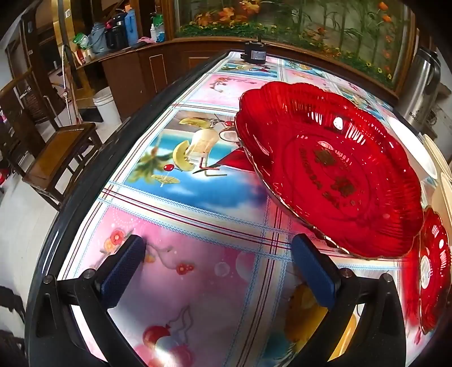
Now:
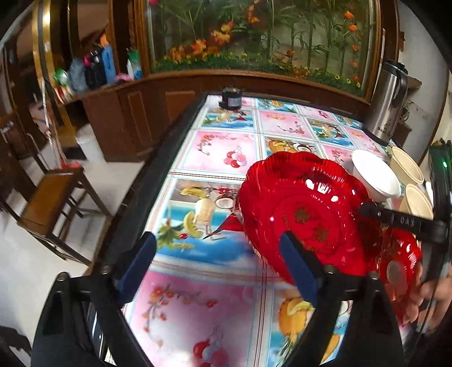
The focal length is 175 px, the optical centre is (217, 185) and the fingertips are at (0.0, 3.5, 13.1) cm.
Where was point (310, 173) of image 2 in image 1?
[340, 113]
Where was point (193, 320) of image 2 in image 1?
[153, 289]
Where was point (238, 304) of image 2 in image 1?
[227, 277]
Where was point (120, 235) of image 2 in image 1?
[95, 167]
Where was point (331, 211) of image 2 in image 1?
[361, 165]
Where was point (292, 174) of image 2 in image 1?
[316, 109]
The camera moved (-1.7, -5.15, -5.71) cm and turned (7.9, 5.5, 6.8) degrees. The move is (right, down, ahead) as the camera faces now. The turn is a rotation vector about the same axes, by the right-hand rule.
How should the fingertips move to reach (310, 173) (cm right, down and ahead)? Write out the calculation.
In image 1: (340, 113)
Lens distortion: too large to triangulate
Estimated depth: about 24.2 cm
Right of the camera: about 14.5 cm
Down from the camera: about -1.8 cm
Offset = (right, down, depth) - fingertips = (14.5, -1.8, 24.2) - (0.0, 3.5, 13.1) = (14.5, -5.3, 11.1) cm
Between the fingers? no
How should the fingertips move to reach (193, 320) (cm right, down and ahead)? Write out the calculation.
In image 1: (153, 289)
Lens distortion: noticeable, but triangulation still works here
Without the rotation = (153, 289) rotated by (-7.9, -5.5, -6.8) degrees = (142, 339)
Disparity in x = 142 - 193 = -51 px
Pixels from centre = 142 - 217 = -75 px
Depth = (focal length * move right - pixels from centre * move ahead) / disparity = (175 * (-1.7) - (-75) * (-5.71)) / (-51) = (-297.5 - 428.25) / (-51) = -725.75 / (-51) = 14.2 cm
Right of the camera: about -2.5 cm
Down from the camera: about 14.3 cm
Offset = (right, down, depth) - fingertips = (-2.5, 14.3, 14.2) - (0.0, 3.5, 13.1) = (-2.5, 10.8, 1.1) cm
Between the fingers? no
